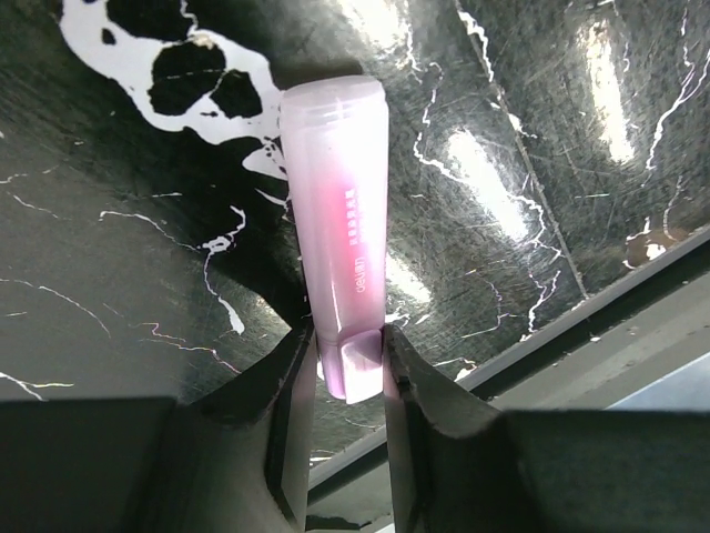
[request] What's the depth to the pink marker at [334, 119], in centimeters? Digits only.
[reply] 8.7
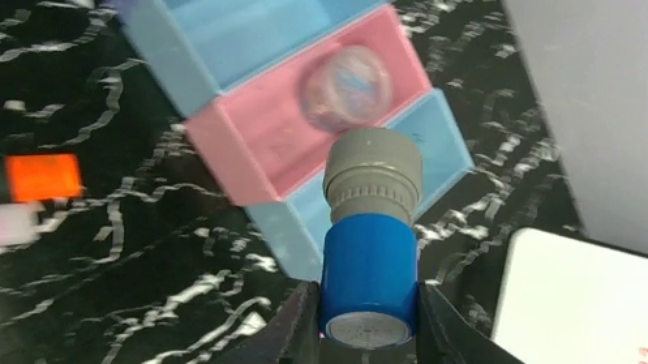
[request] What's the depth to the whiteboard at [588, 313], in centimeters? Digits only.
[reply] 52.1
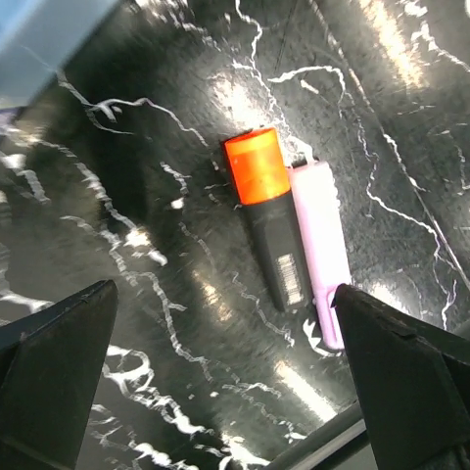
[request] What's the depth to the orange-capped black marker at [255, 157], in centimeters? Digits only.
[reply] 18.7
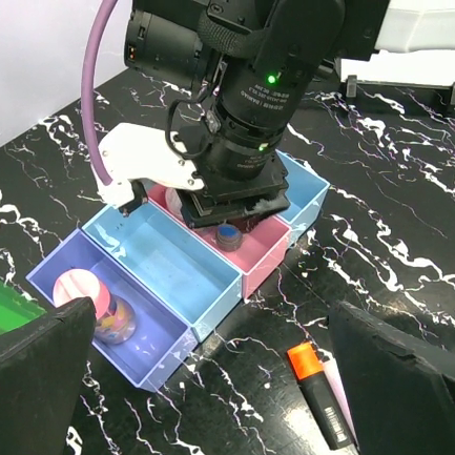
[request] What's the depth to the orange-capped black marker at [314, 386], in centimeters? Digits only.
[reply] 41.3
